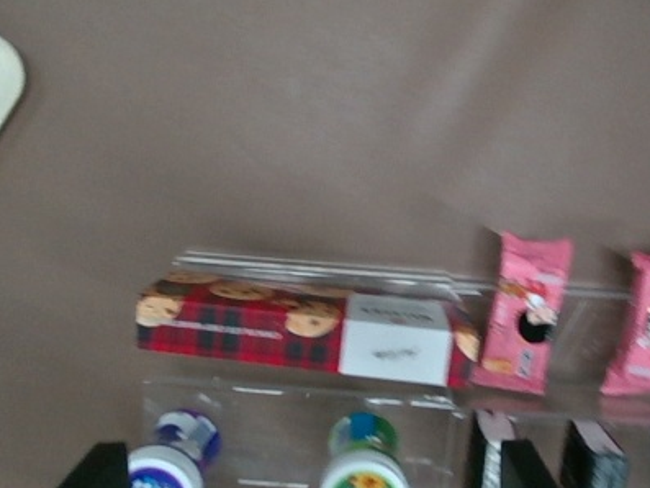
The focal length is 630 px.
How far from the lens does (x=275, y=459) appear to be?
20.89 inches

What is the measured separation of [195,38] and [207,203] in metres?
0.139

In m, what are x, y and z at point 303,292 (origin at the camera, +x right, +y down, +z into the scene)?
(-0.016, 0.038, 0.499)

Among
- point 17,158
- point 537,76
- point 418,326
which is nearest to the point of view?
point 418,326

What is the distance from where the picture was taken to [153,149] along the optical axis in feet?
1.780

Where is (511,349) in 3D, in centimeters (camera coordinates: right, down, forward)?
(14.4, 8.1, 47.9)

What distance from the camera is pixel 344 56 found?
52.4 centimetres

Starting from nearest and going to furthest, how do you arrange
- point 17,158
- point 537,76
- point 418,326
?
point 418,326 < point 537,76 < point 17,158

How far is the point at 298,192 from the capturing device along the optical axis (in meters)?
0.539

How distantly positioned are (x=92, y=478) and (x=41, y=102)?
49.2 centimetres

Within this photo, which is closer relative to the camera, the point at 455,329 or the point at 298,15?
the point at 455,329

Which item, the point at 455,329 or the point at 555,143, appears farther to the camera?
the point at 555,143

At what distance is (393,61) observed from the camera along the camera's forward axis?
52.2 cm

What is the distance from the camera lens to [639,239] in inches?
20.69

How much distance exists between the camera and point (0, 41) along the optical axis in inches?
21.12

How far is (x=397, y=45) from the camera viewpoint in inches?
20.48

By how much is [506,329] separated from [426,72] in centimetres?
22.0

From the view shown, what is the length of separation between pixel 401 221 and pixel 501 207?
8.6cm

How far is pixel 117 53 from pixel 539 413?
1.478 feet

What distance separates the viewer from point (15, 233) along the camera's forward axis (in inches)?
21.97

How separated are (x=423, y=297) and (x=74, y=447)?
0.339m

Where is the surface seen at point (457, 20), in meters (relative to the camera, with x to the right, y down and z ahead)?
(0.111, -0.186, 0.515)
